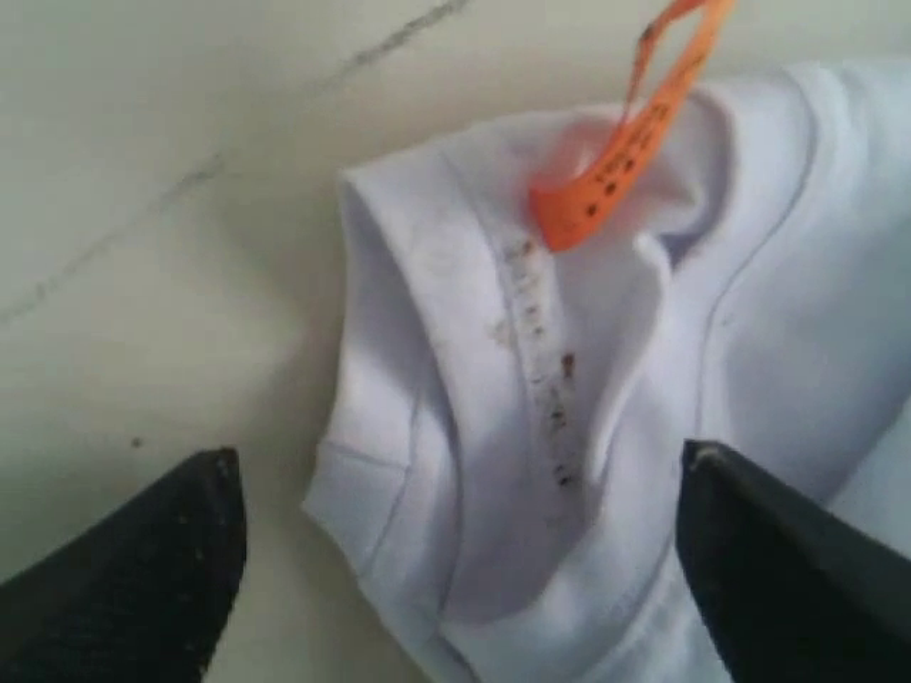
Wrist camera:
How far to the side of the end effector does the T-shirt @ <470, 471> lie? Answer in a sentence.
In the left-right direction, the T-shirt @ <470, 471> is displaced from the claw by 0.002 m to the right.
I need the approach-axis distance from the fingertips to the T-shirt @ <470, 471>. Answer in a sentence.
The fingertips would come level with the T-shirt @ <470, 471> after a forward move of 0.014 m.
